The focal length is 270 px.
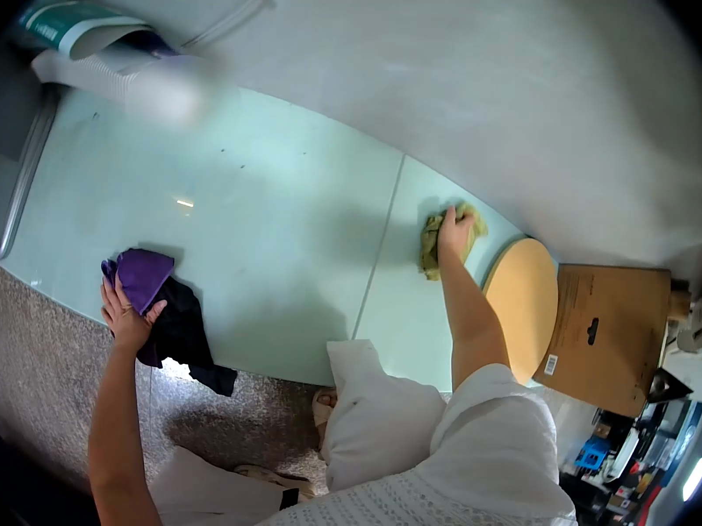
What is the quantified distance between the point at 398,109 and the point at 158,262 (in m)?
0.454

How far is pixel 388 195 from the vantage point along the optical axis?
1.694 ft

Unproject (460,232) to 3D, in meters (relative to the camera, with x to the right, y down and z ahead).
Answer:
(0.224, -0.063, 0.517)

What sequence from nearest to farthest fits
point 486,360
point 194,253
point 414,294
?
point 486,360, point 194,253, point 414,294

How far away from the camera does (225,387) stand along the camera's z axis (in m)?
0.480

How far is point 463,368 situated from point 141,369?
2.004 feet

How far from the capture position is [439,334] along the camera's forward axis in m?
0.557

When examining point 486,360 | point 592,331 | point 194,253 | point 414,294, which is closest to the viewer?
point 486,360

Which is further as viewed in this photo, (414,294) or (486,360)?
(414,294)

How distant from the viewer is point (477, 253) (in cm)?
61.1

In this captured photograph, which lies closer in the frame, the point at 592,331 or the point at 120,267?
the point at 120,267

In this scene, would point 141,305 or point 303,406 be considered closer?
point 141,305

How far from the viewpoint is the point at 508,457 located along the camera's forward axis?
0.438 feet

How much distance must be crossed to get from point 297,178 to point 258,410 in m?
0.496

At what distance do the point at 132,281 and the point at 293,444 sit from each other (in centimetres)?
50.9

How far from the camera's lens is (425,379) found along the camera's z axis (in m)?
0.563

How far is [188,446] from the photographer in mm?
445

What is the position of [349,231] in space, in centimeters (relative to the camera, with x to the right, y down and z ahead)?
(-0.3, -5.8, 48.9)

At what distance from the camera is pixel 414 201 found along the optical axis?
0.544 metres

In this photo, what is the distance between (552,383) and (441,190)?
2.506ft

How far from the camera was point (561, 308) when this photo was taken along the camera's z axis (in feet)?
2.414

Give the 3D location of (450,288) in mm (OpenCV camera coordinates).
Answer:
(167, 43, 432)

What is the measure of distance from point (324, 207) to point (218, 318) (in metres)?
0.268
